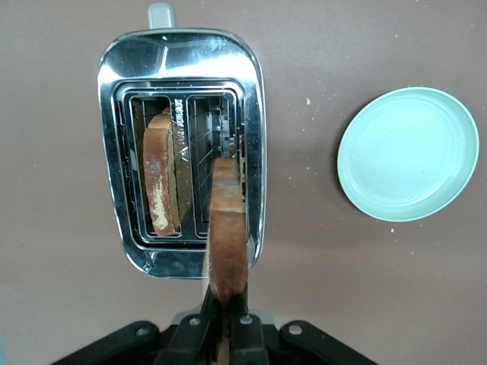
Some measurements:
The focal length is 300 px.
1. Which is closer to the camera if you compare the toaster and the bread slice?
bread slice
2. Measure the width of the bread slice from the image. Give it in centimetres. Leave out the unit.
1.8
